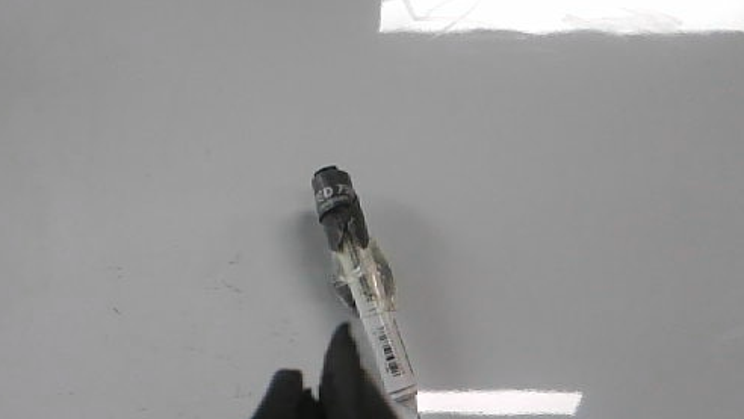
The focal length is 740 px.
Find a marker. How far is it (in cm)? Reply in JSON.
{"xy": [362, 279], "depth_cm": 34.8}
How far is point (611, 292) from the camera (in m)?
0.379
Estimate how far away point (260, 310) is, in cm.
36.7
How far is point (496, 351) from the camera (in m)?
0.368
